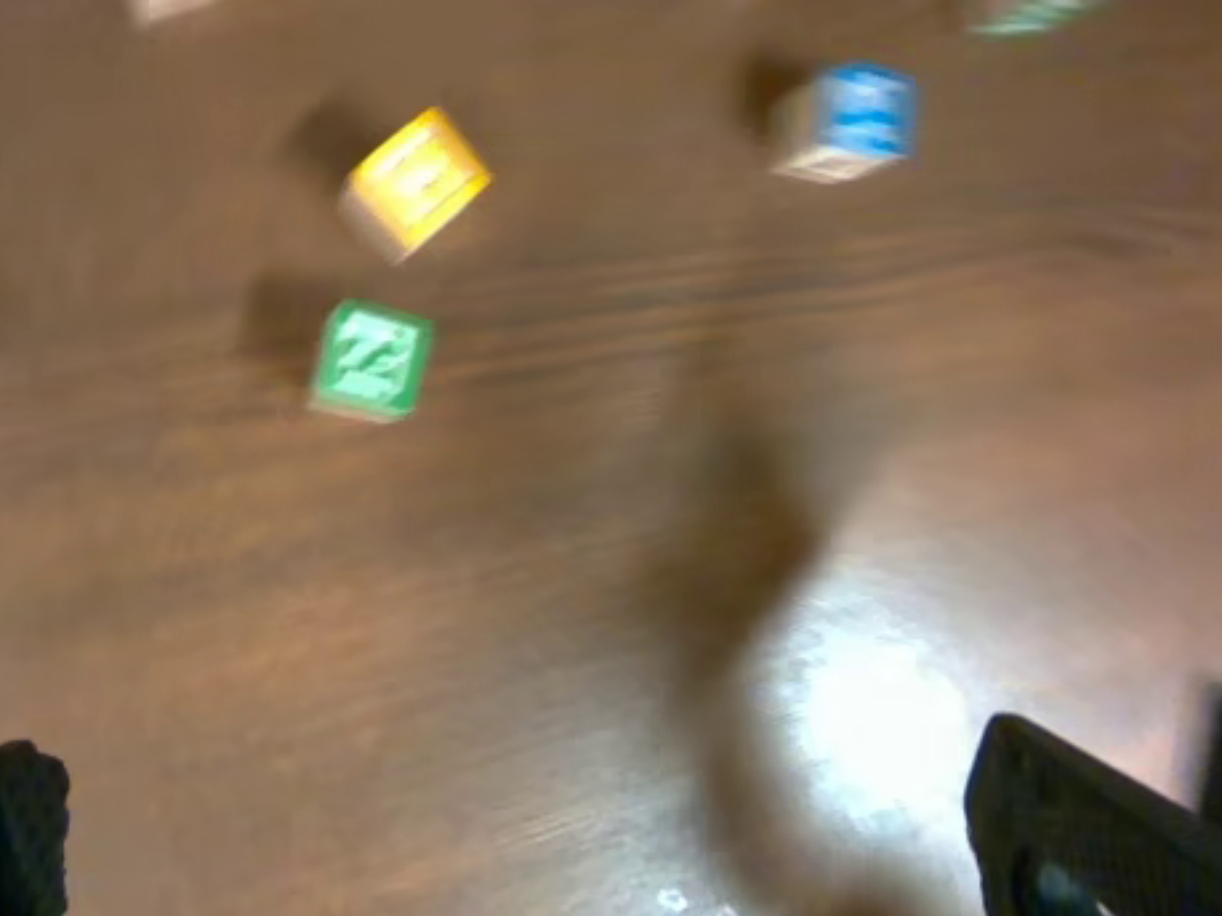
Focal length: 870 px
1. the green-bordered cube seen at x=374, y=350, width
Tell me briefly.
Width-wise, the green-bordered cube seen at x=374, y=350 comes in at 3.6 centimeters.
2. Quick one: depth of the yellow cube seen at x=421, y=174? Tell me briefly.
The distance from the camera to the yellow cube seen at x=421, y=174 is 29.5 centimeters.
